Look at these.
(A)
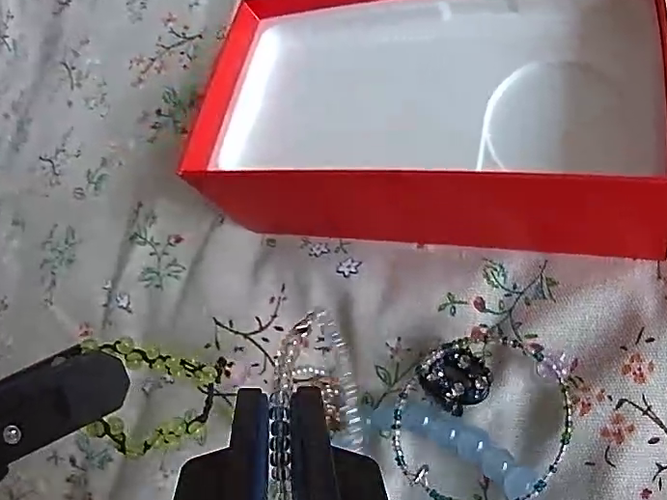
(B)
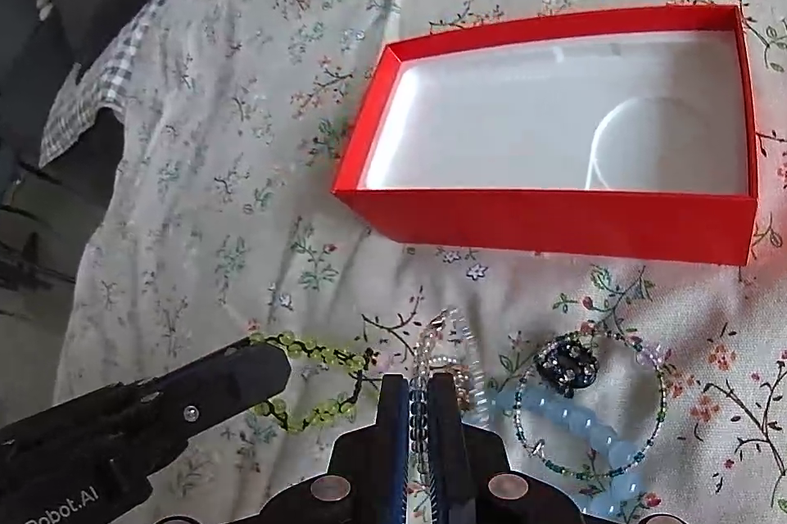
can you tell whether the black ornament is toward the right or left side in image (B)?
right
